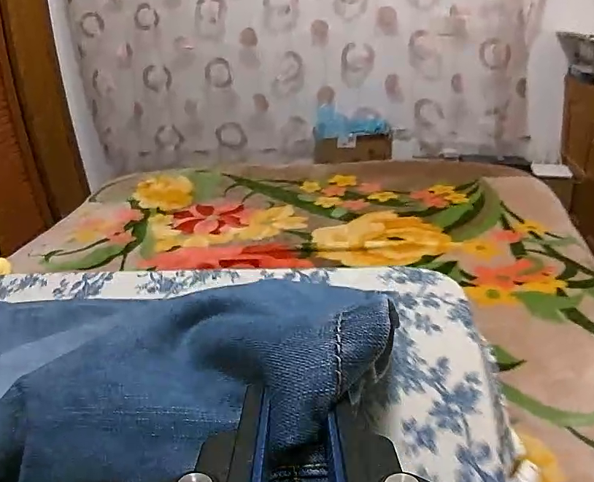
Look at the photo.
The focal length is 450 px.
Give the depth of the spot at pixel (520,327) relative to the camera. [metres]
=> 0.631
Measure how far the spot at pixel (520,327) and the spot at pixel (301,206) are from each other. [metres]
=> 0.611
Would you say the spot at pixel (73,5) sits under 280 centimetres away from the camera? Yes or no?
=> Yes
